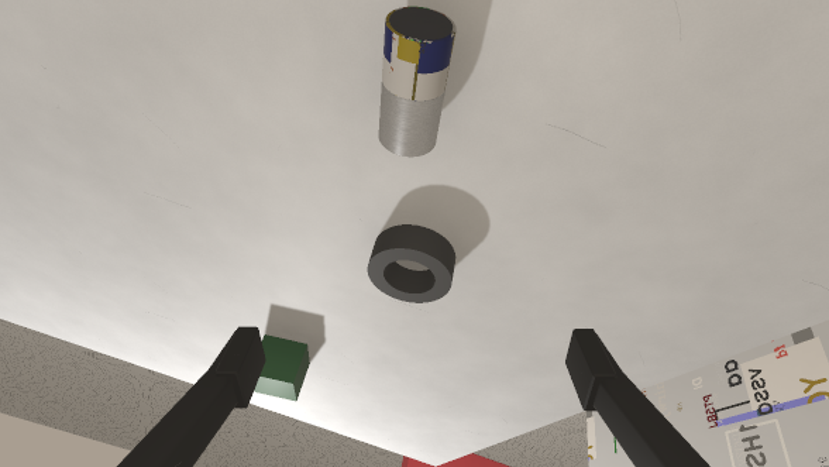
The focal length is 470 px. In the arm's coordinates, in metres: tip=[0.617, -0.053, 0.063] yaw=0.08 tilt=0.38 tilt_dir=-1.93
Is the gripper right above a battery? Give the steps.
Battery: at (413, 78)
Going straight down, the gripper lands at: (463, 110)
Offset right in the image: about -0.017 m
Offset up in the image: about 0.027 m
Image right, in the arm's axes = (cos(yaw), sin(yaw)) = (cos(0.08), sin(0.08)) = (0.997, 0.080)
Image up, in the arm's axes = (-sin(yaw), cos(yaw)) = (-0.080, 0.997)
Move = offset right * image right + offset up * image up = -0.017 * (0.997, 0.080) + 0.027 * (-0.080, 0.997) = (-0.019, 0.026) m
Goal = tip + move = (0.617, -0.053) + (-0.019, 0.026) = (0.598, -0.027) m
Distance to move = sqrt((-0.019)^2 + 0.026^2) = 0.032 m
Lined up (within 0.02 m)? 0.032 >= 0.02, so no
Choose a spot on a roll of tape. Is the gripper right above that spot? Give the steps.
Roll of tape: at (412, 249)
Going straight down, the gripper lands at: (463, 110)
Offset right in the image: about -0.019 m
Offset up in the image: about -0.077 m
Image right, in the arm's axes = (cos(yaw), sin(yaw)) = (cos(0.08), sin(0.08)) = (0.997, 0.080)
Image up, in the arm's axes = (-sin(yaw), cos(yaw)) = (-0.080, 0.997)
Move = offset right * image right + offset up * image up = -0.019 * (0.997, 0.080) + (-0.077) * (-0.080, 0.997) = (-0.013, -0.078) m
Goal = tip + move = (0.617, -0.053) + (-0.013, -0.078) = (0.604, -0.131) m
Distance to move = sqrt((-0.013)^2 + (-0.078)^2) = 0.079 m
Lined up (within 0.02 m)? 0.079 >= 0.02, so no
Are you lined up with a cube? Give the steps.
Cube: at (282, 367)
Going straight down, the gripper lands at: (463, 110)
Offset right in the image: about -0.132 m
Offset up in the image: about -0.242 m
Image right, in the arm's axes = (cos(yaw), sin(yaw)) = (cos(0.08), sin(0.08)) = (0.997, 0.080)
Image up, in the arm's axes = (-sin(yaw), cos(yaw)) = (-0.080, 0.997)
Move = offset right * image right + offset up * image up = -0.132 * (0.997, 0.080) + (-0.242) * (-0.080, 0.997) = (-0.112, -0.252) m
Goal = tip + move = (0.617, -0.053) + (-0.112, -0.252) = (0.505, -0.305) m
Distance to move = sqrt((-0.112)^2 + (-0.252)^2) = 0.276 m
Lined up (within 0.02 m)? 0.276 >= 0.02, so no
